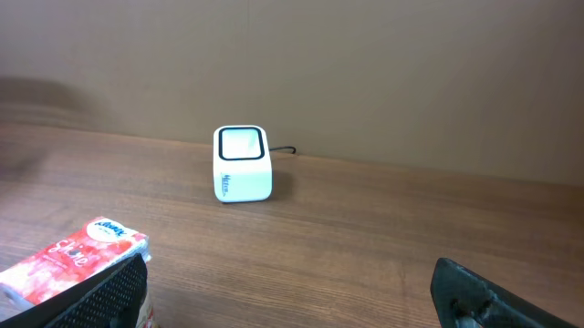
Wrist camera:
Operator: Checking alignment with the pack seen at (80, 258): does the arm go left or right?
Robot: left
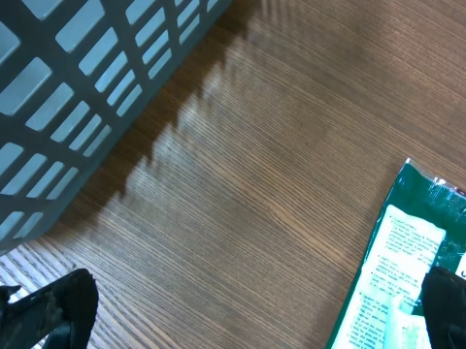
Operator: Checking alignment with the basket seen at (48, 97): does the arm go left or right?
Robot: left
